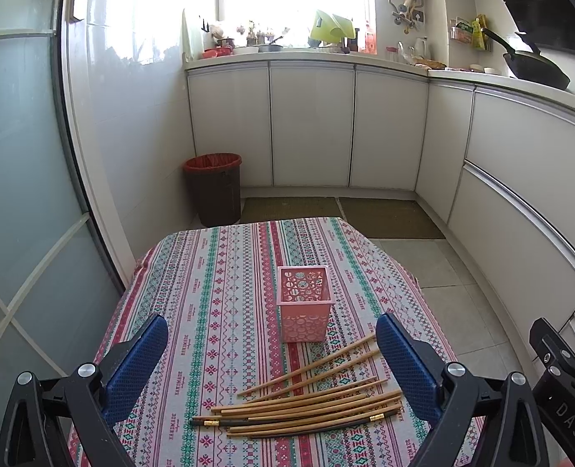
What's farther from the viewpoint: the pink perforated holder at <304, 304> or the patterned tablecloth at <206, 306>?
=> patterned tablecloth
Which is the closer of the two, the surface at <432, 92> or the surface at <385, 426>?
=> surface at <385, 426>
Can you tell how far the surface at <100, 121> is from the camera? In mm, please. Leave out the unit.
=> 489
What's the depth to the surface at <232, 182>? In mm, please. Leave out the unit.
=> 1092
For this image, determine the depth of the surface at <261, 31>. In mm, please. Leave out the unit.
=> 1337
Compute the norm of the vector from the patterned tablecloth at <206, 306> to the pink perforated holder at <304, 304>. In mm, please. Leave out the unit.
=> 210
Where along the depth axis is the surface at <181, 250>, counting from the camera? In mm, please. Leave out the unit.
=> 587
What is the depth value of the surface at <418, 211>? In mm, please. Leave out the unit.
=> 1294
